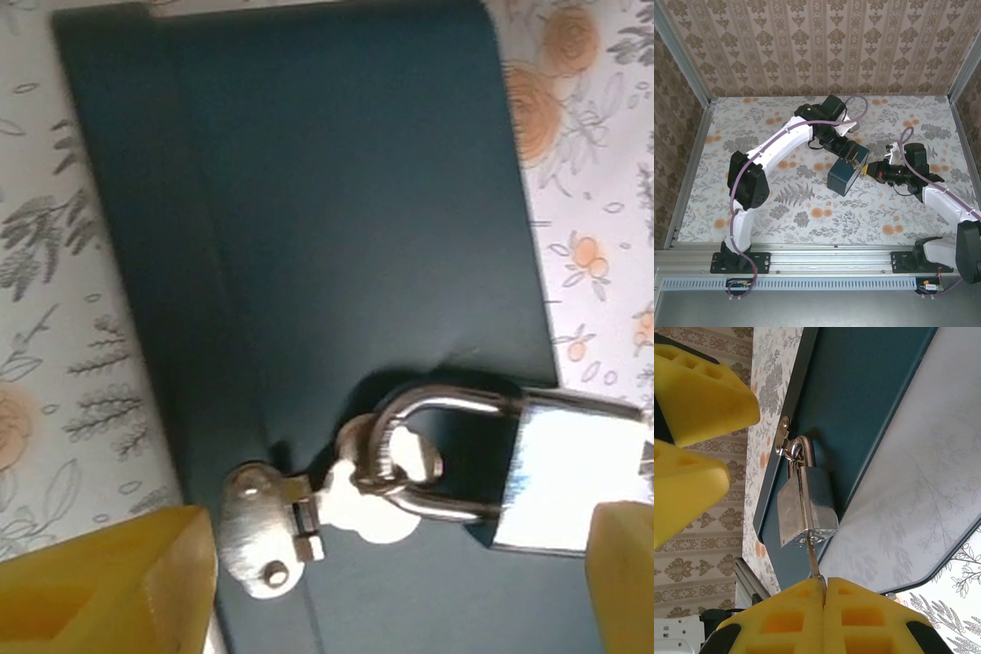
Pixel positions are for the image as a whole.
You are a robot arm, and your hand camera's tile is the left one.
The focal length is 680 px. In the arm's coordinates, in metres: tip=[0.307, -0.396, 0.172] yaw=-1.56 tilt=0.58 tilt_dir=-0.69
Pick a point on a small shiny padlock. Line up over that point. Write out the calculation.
Small shiny padlock: at (575, 468)
Spot straight below the gripper: (353, 490)
Gap right in the picture ≈ 0.037 m
Gap up in the picture ≈ 0.002 m
Picture right, in the arm's axes = (cos(yaw), sin(yaw)) = (cos(-1.56), sin(-1.56)) = (0.011, -1.000)
Picture up, in the arm's axes = (-sin(yaw), cos(yaw)) = (1.000, 0.011)
Move = gap right × picture right + gap up × picture up = 0.037 × (0.011, -1.000) + 0.002 × (1.000, 0.011) = (0.002, -0.037) m
New position = tip + move = (0.307, -0.396) + (0.002, -0.037) = (0.309, -0.433) m
Length of the move = √(0.002² + (-0.037)²) = 0.037 m
Lined up before moving (within 0.02 m)? 0.037 ≥ 0.02, so no
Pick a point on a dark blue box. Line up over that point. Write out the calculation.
Dark blue box: at (331, 217)
Spot straight below the gripper: (353, 490)
Gap right in the picture ≈ -0.002 m
Gap up in the picture ≈ 0.046 m
Picture right, in the arm's axes = (cos(yaw), sin(yaw)) = (cos(-1.56), sin(-1.56)) = (0.011, -1.000)
Picture up, in the arm's axes = (-sin(yaw), cos(yaw)) = (1.000, 0.011)
Move = gap right × picture right + gap up × picture up = -0.002 × (0.011, -1.000) + 0.046 × (1.000, 0.011) = (0.046, 0.003) m
New position = tip + move = (0.307, -0.396) + (0.046, 0.003) = (0.353, -0.393) m
Length of the move = √(0.046² + 0.003²) = 0.046 m
Lined up before moving (within 0.02 m)? 0.046 ≥ 0.02, so no
